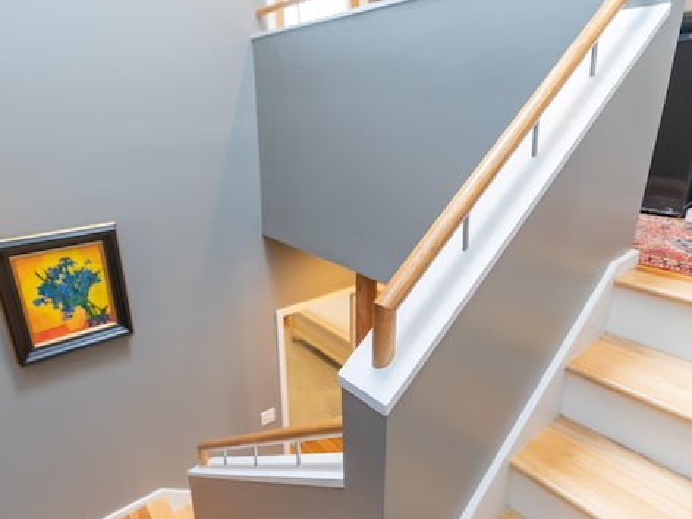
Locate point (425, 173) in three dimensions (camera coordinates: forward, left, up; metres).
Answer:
(2.11, -0.39, 0.42)

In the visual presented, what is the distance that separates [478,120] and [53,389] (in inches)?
115

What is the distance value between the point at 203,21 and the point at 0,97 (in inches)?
48.1

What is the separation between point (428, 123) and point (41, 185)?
2127 mm

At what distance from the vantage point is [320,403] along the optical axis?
5227 millimetres

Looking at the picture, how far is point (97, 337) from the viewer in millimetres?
2742

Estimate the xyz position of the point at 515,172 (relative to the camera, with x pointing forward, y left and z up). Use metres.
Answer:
(1.23, -0.48, 0.25)

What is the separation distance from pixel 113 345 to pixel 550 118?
112 inches

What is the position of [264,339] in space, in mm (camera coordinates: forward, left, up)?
(3710, 701, -685)

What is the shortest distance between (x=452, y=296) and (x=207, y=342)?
8.92 ft

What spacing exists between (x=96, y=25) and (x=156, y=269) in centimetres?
148

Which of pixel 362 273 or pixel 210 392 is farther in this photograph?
pixel 210 392

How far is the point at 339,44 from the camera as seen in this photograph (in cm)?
235

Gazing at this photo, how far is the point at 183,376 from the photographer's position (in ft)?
10.7

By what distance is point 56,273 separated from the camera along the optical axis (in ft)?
8.22

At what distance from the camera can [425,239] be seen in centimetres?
95

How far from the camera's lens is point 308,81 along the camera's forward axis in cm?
261

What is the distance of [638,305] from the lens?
1.60 meters

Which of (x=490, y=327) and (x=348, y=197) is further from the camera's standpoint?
(x=348, y=197)

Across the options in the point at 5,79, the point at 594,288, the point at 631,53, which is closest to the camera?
the point at 631,53

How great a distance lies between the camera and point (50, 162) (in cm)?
238

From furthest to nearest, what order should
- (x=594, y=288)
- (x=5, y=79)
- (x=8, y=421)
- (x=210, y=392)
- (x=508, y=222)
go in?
(x=210, y=392), (x=8, y=421), (x=5, y=79), (x=594, y=288), (x=508, y=222)

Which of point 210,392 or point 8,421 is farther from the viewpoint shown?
point 210,392
